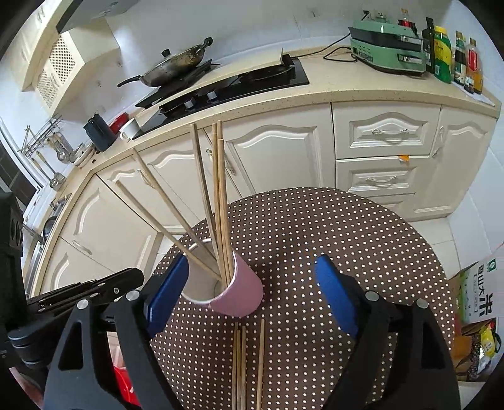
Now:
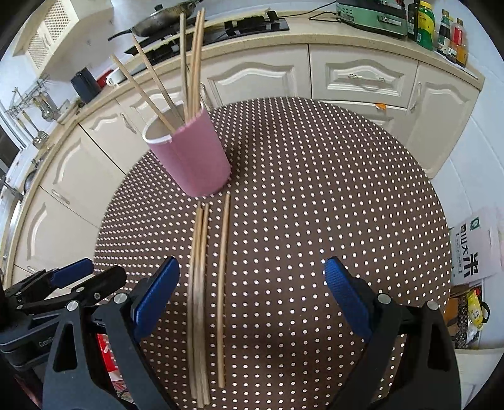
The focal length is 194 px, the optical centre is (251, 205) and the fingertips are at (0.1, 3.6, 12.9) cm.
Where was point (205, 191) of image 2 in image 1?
[241, 315]
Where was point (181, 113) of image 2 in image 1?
[210, 250]
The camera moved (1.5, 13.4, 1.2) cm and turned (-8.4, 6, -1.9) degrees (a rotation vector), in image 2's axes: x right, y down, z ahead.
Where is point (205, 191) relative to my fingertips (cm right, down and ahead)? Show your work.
In image 1: (241, 315)
Lens distortion: too large to triangulate
Depth ~ 24.7 cm
Right of the camera = (x - centre x) * depth / focal length = (205 - 251) * 24.7 / 194 = -5.9 cm
Down from the camera = (y - centre y) * depth / focal length = (191 - 205) * 24.7 / 194 = -1.8 cm
From the fingertips = (right, down, depth) - fingertips = (-5.9, -1.8, 24.7) - (0.1, 3.6, 12.9) = (-6.0, -5.4, 11.8) cm
Between the fingers? no
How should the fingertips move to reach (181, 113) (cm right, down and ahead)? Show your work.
In image 1: (210, 250)
Lens distortion: too large to triangulate
Depth ~ 21.2 cm
Right of the camera ~ -8.8 cm
Down from the camera ~ -11.6 cm
From the fingertips = (right, down, depth) - fingertips = (-8.8, -11.6, 21.2) - (0.1, 3.6, 12.9) = (-8.9, -15.2, 8.3) cm
Between the fingers? no
